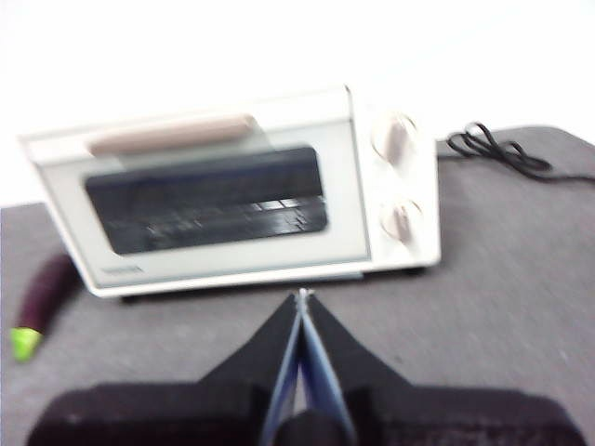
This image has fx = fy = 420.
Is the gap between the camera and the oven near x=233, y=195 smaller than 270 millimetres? No.
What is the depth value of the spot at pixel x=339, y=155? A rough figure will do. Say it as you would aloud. Three hundred fifty-eight millimetres.
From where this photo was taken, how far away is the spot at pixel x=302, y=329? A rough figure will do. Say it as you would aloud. One hundred ten millimetres.
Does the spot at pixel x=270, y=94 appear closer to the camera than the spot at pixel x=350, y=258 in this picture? Yes.
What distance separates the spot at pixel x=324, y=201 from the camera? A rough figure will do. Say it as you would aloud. Three hundred eighty millimetres.
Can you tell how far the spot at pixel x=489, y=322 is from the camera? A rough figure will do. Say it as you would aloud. Three hundred fifty-six millimetres.
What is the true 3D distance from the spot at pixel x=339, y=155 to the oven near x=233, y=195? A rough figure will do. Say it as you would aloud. One hundred four millimetres.
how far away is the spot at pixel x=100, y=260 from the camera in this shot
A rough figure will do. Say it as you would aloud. Four hundred twenty-seven millimetres.
